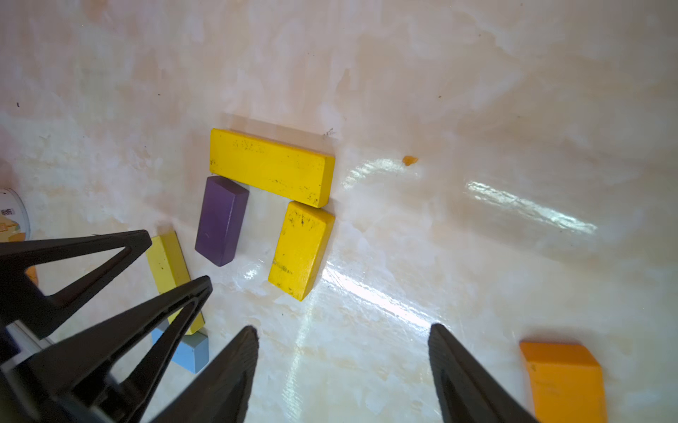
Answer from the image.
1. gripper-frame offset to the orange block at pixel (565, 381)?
Shift 11 cm right, 4 cm down and 1 cm forward.
